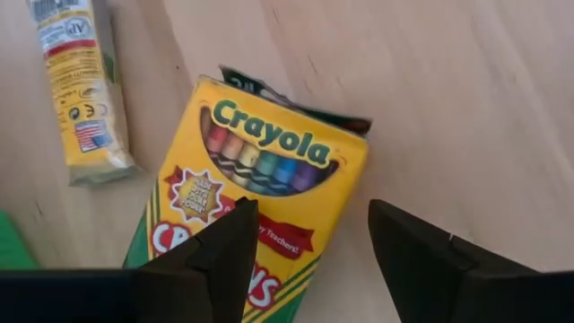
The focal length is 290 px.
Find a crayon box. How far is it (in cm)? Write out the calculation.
Position in the image: (256, 192)
Edges: (164, 162), (332, 232)
Size in the image = √((332 − 164)² + (232 − 162)²) = 182 px
Real size ≈ 6.9 cm
Distance = focal length × real size ÷ size in the image = 290 × 6.9 ÷ 182 = 11.0 cm
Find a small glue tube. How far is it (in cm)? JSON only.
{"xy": [82, 85], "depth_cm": 13.1}
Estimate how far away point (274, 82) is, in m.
0.134
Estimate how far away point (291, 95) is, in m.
0.132
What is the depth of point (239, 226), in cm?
8.3
